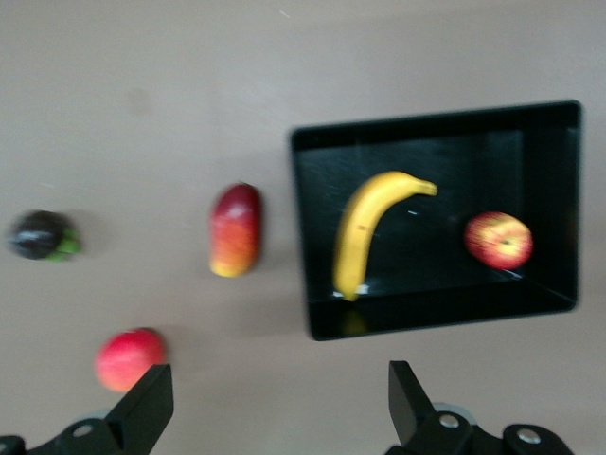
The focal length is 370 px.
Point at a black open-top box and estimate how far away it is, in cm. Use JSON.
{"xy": [507, 160], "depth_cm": 49.4}
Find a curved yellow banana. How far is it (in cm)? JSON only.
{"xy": [388, 189], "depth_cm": 46.0}
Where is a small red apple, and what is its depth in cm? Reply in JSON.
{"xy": [497, 239], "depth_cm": 44.6}
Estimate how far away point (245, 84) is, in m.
0.467
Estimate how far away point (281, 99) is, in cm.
47.2
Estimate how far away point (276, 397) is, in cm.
54.2
